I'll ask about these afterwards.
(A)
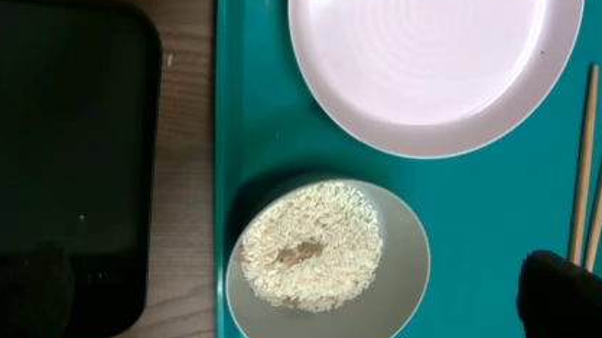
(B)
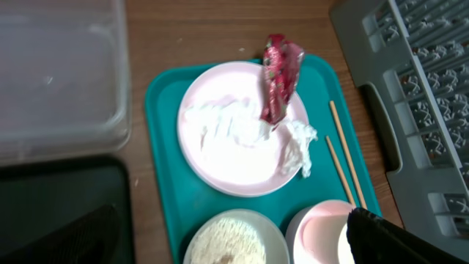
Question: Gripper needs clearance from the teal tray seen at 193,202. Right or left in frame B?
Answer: Right.

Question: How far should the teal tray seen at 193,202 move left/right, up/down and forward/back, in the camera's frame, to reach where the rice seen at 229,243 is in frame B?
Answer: Right by 46 millimeters / down by 46 millimeters / back by 13 millimeters.

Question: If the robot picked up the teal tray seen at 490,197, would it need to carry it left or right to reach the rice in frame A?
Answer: Left.

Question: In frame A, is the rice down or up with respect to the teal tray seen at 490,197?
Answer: Down.

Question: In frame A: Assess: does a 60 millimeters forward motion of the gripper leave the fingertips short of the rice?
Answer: Yes.

